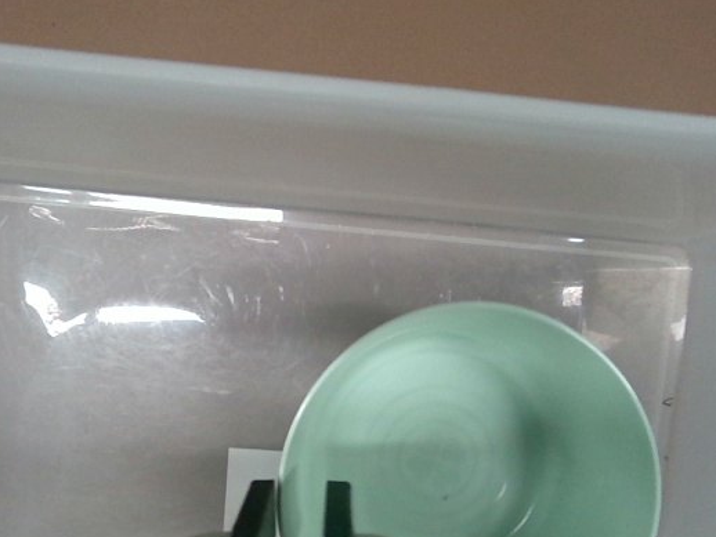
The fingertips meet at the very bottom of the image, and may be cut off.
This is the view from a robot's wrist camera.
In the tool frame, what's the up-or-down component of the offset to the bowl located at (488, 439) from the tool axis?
1.5 cm up.
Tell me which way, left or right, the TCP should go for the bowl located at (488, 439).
Right.
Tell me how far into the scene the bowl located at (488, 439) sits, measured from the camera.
Approximately 21.2 cm.
